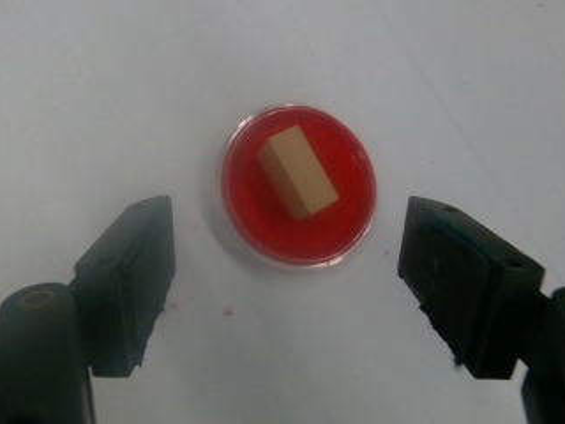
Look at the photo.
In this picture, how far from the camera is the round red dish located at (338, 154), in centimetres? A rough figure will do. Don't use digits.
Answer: nineteen centimetres
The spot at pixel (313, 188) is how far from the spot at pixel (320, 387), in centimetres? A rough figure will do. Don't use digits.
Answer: ten centimetres
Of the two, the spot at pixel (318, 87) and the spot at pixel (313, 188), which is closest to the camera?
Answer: the spot at pixel (313, 188)
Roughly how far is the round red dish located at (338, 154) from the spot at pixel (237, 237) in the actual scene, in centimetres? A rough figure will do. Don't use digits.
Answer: six centimetres
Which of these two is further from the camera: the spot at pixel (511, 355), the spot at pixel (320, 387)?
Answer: the spot at pixel (320, 387)
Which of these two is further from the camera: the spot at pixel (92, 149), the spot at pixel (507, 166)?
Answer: the spot at pixel (507, 166)
